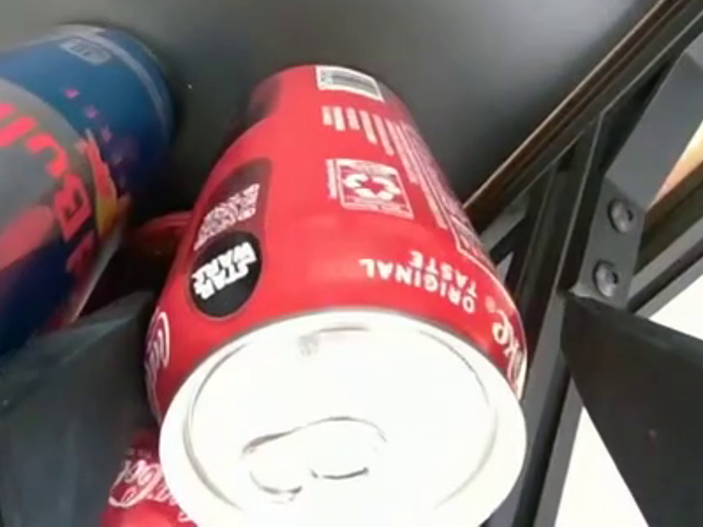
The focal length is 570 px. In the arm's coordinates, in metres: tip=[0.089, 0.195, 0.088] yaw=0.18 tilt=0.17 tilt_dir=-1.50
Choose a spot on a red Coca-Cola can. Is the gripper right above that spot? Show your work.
Red Coca-Cola can: pixel (140, 501)
Going straight down, the gripper lands at: (362, 309)
Error right in the picture ≈ -0.041 m
Error up in the picture ≈ -0.027 m
Picture right, in the arm's axes = (cos(yaw), sin(yaw)) = (cos(0.18), sin(0.18)) = (0.984, 0.179)
Picture up, in the arm's axes = (-sin(yaw), cos(yaw)) = (-0.179, 0.984)
Move = error right × picture right + error up × picture up = -0.041 × (0.984, 0.179) + (-0.027) × (-0.179, 0.984) = (-0.036, -0.034) m
Goal = tip + move = (0.089, 0.195) + (-0.036, -0.034) = (0.053, 0.161) m
Length of the move = √((-0.036)² + (-0.034)²) = 0.050 m
Lined up (within 0.02 m)? 0.050 ≥ 0.02, so no
